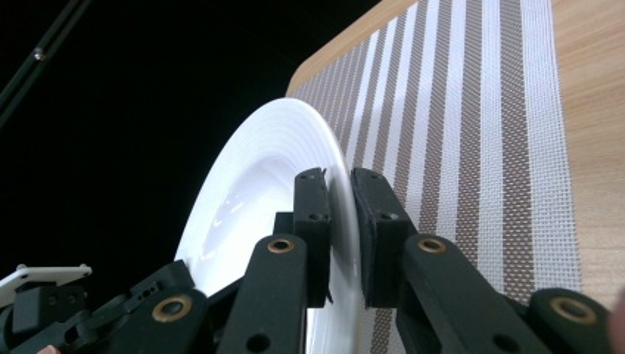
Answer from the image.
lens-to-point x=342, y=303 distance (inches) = 3.2
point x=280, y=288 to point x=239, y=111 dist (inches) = 43.6
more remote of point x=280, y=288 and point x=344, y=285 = point x=344, y=285
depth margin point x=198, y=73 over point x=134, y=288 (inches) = 32.6
